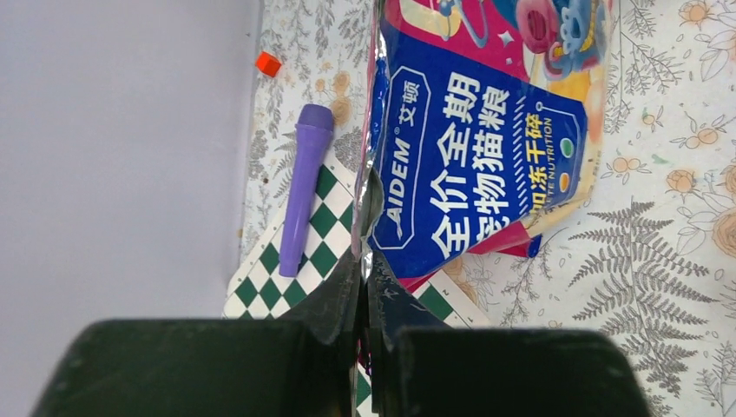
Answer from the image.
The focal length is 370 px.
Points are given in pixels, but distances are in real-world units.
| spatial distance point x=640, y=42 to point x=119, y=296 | 25.0 inches |
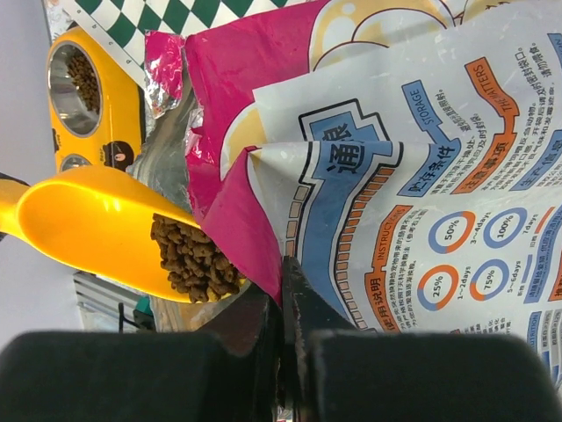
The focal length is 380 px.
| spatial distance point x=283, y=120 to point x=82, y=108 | 22.8 inches |
